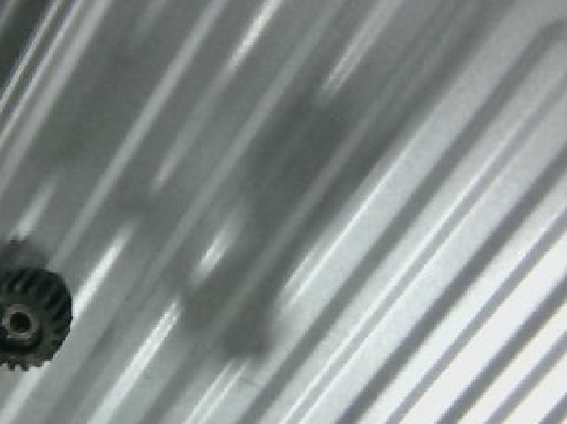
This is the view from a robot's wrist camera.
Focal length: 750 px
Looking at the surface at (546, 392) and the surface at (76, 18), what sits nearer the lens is the surface at (76, 18).
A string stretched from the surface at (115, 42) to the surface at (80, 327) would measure 3 in.
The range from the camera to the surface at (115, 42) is 6 in.
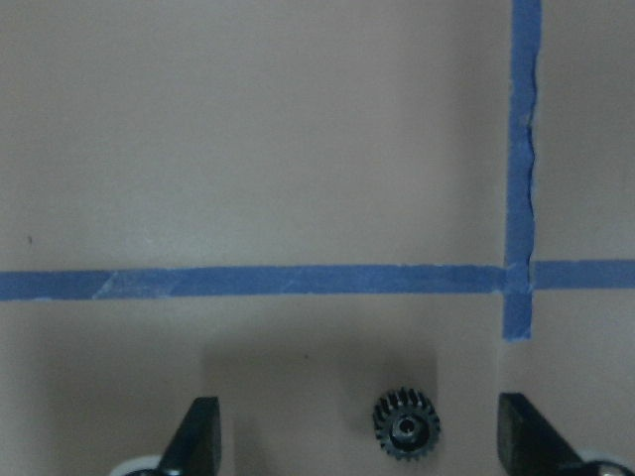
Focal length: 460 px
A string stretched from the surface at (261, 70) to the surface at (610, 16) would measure 5 in.
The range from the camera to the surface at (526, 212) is 6 in.
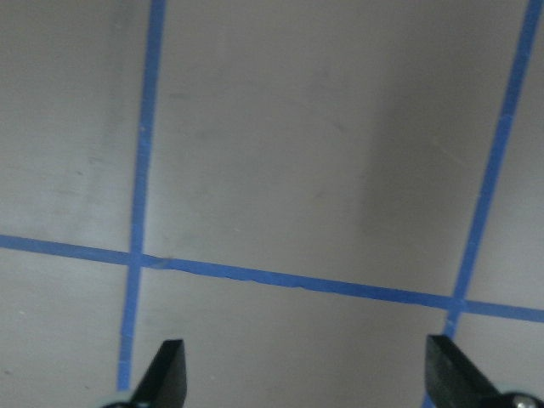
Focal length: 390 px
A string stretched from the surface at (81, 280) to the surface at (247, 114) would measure 7 in.
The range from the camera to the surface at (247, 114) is 10 in.
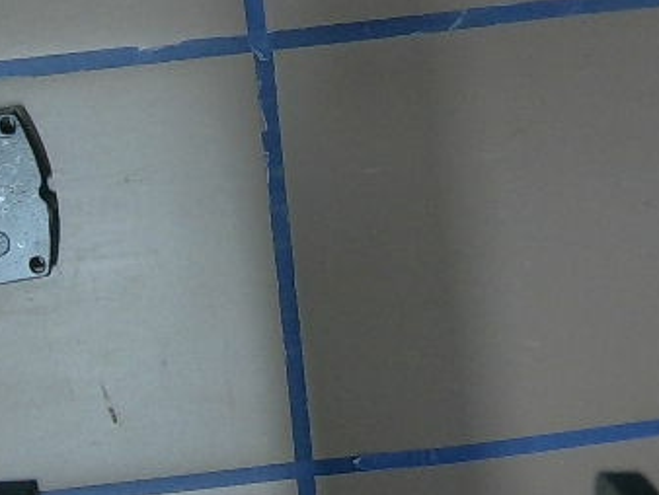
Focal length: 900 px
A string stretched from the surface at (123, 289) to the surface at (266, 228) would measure 3 in.
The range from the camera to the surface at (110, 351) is 19 in.
